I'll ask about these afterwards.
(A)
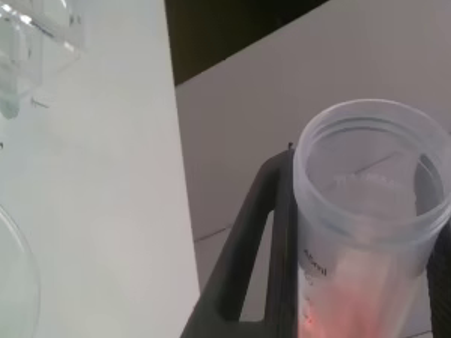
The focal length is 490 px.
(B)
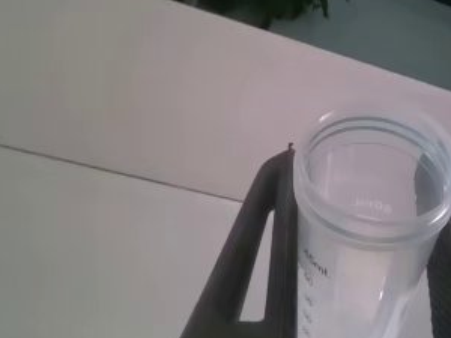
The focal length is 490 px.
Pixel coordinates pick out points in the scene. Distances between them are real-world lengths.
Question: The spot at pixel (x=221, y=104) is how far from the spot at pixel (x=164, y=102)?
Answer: Straight line: 4.9 inches.

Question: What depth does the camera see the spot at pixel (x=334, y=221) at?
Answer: It's 3.8 inches away.

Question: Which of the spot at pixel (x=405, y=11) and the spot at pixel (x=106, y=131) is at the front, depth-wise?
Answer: The spot at pixel (x=106, y=131) is closer.

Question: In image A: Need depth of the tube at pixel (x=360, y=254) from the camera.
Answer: Around 3.9 inches.

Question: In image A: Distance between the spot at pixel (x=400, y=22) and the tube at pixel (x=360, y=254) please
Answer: Approximately 44.1 inches.

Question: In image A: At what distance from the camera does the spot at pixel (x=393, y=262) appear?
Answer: I'd say 3.9 inches.

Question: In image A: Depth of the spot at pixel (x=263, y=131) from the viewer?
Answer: About 49.6 inches.

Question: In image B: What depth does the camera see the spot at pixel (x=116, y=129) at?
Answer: About 43.8 inches.

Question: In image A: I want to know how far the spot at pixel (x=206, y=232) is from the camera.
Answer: Somewhere near 52.3 inches.

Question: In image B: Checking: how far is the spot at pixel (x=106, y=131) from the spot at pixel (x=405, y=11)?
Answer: approx 165.2 inches

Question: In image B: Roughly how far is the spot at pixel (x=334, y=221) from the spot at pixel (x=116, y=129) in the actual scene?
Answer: approx 41.3 inches

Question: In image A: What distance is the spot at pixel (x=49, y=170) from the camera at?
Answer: 13.2 inches or so.

